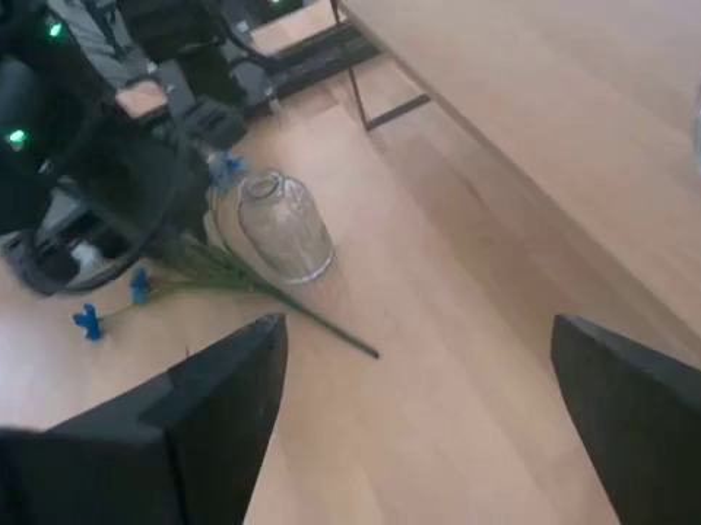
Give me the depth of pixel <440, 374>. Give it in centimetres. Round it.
Approx. 34 cm
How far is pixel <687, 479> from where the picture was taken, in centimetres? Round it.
Approx. 7 cm
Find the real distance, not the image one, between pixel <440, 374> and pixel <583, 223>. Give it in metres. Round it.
Approx. 0.17 m
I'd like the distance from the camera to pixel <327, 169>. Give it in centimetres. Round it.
Approx. 50 cm
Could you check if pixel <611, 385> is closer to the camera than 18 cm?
Yes
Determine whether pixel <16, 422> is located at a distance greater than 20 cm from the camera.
Yes
